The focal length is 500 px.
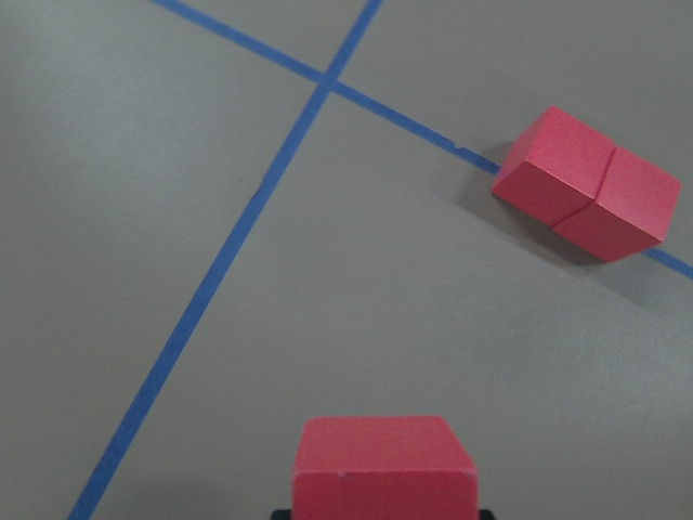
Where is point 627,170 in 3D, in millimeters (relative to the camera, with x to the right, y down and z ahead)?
(185, -60, 330)

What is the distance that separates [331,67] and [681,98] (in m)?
0.30

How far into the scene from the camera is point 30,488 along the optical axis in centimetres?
25.9

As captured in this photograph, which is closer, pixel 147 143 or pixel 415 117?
pixel 147 143

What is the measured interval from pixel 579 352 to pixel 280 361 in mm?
202

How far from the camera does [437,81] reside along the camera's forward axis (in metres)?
0.38

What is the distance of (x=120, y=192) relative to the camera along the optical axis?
30.9 centimetres

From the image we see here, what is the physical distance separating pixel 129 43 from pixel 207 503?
0.965 ft

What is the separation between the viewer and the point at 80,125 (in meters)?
0.32

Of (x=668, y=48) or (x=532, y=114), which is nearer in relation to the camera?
(x=532, y=114)

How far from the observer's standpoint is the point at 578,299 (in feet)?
1.16

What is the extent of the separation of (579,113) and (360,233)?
21.2 centimetres

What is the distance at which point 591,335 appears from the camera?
13.65 inches

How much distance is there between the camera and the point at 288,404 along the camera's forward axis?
0.970 feet

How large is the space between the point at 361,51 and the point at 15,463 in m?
0.34

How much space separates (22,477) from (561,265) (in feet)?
1.16

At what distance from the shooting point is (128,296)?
29.4 cm

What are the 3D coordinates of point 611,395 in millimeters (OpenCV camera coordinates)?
(178, 90, 337)

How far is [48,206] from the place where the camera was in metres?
0.30

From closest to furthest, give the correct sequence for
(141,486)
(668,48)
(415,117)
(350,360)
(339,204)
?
(141,486) < (350,360) < (339,204) < (415,117) < (668,48)

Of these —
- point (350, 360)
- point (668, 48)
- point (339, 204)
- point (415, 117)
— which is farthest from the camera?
point (668, 48)

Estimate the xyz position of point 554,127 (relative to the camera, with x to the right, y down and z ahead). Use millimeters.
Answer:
(137, -88, 329)
